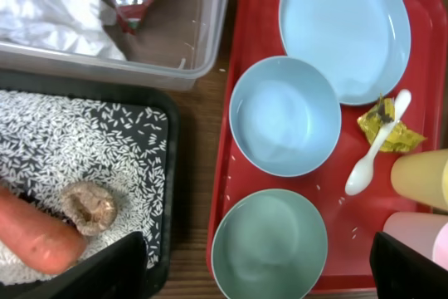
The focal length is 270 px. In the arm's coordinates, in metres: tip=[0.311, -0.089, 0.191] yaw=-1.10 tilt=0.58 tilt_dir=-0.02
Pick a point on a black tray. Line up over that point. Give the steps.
Black tray: at (172, 149)
Going straight down, the gripper lands at: (204, 190)
Error right in the picture ≈ -0.034 m
Error up in the picture ≈ 0.042 m
Picture right, in the arm's axes = (cos(yaw), sin(yaw)) = (cos(-1.10), sin(-1.10)) = (0.454, -0.891)
Picture up, in the arm's axes = (-sin(yaw), cos(yaw)) = (0.891, 0.454)
Move = error right × picture right + error up × picture up = -0.034 × (0.454, -0.891) + 0.042 × (0.891, 0.454) = (0.022, 0.049) m
Target = tip + move = (0.311, -0.089) + (0.022, 0.049) = (0.333, -0.040) m
Length of the move = √(0.022² + 0.049²) = 0.054 m
Lined up to begin with (within 0.02 m)? 0.054 ≥ 0.02, so no
